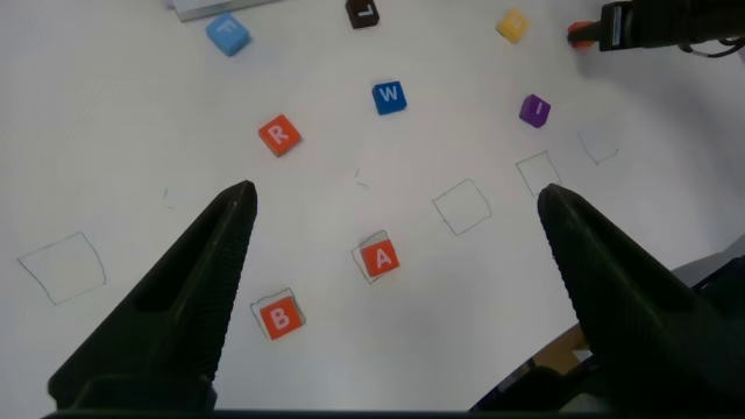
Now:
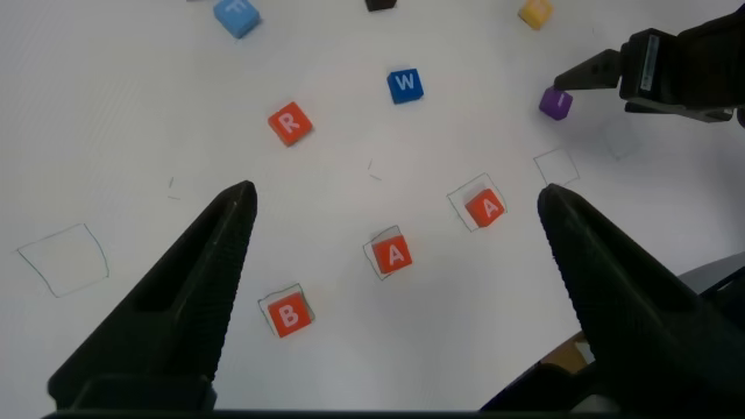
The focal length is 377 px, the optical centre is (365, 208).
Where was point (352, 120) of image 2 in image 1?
[339, 131]
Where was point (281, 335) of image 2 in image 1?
[272, 338]
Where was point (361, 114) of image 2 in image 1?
[347, 125]
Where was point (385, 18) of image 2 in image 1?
[369, 35]
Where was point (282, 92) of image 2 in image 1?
[270, 106]
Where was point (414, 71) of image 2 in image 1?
[397, 83]
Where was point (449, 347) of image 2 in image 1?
[439, 348]
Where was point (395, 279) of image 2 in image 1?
[383, 283]
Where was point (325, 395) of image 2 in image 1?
[317, 397]
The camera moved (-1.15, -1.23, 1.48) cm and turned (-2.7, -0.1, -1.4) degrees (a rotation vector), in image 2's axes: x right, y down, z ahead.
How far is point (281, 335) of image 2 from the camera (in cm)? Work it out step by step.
Same point in image 1: (272, 338)
Lens distortion: small
With the camera's turn undone = (272, 338) rotated by (2.7, 0.1, 1.4) degrees = (271, 316)
Parallax in y = 316 - 335 = -19 px
Pixels from centre = 316 - 208 = 108 px
Depth = (focal length * move down - pixels from centre * move ahead) / parallax = (377 * (-1.23) - 108 * 1.48) / (-19) = (-463.71 - 159.84) / (-19) = -623.55 / (-19) = 32.8 cm
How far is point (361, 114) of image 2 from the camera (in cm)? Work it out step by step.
Same point in image 1: (347, 125)
Lens distortion: small
With the camera's turn undone = (347, 125) rotated by (2.7, 0.1, 1.4) degrees = (350, 106)
Parallax in x = 350 - 361 = -11 px
Pixels from centre = 350 - 365 = -15 px
Depth = (focal length * move right - pixels from centre * move ahead) / parallax = (377 * (-1.15) - (-15) * 1.48) / (-11) = (-433.55 - (-22.2)) / (-11) = -411.35 / (-11) = 37.4 cm
